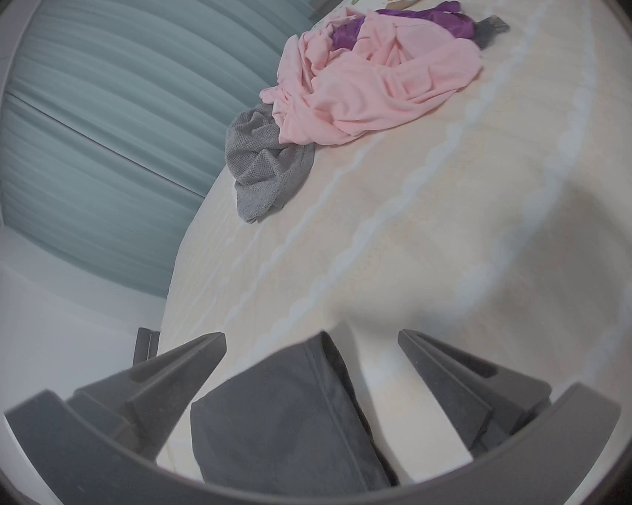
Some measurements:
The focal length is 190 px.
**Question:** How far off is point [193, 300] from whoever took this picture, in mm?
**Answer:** About 427 mm

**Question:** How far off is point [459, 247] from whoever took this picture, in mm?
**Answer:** About 92 mm

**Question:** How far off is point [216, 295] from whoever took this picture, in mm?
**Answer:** About 314 mm

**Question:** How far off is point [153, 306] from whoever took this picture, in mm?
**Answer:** About 1895 mm

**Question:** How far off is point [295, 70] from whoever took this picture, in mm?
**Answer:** About 194 mm

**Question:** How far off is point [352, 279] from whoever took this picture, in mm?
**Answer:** About 136 mm

